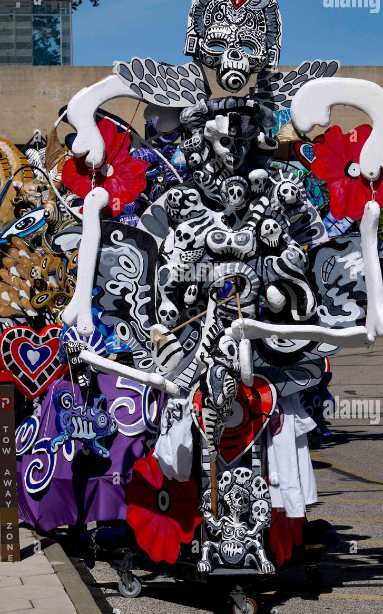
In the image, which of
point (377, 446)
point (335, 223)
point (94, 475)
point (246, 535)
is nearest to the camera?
point (246, 535)

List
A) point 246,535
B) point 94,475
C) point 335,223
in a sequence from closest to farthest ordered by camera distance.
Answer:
1. point 246,535
2. point 94,475
3. point 335,223

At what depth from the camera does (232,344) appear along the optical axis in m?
5.22

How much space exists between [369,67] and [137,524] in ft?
57.3

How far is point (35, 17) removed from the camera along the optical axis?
21348 mm

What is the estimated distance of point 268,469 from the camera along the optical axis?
5.55 meters

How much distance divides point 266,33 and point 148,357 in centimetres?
197

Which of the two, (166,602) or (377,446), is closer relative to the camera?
(166,602)

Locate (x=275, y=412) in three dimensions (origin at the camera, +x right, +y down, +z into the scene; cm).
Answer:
(48, 60, 558)

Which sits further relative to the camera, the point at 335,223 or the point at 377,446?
the point at 377,446

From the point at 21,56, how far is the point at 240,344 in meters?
18.1

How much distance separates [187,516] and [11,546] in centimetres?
190

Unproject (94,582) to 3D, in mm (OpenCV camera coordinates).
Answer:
(-645, 1829, 6536)

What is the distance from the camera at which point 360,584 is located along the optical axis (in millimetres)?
6364

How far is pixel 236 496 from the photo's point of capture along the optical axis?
5.37 m

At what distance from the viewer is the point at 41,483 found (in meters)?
7.17

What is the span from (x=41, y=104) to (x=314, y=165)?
1698 centimetres

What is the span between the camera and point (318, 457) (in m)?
11.4

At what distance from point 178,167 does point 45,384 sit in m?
2.20

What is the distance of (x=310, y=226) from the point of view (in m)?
5.73

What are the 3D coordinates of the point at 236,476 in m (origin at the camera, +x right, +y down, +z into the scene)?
(0.25, 0.94, 5.42)

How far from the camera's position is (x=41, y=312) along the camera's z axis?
28.7 ft
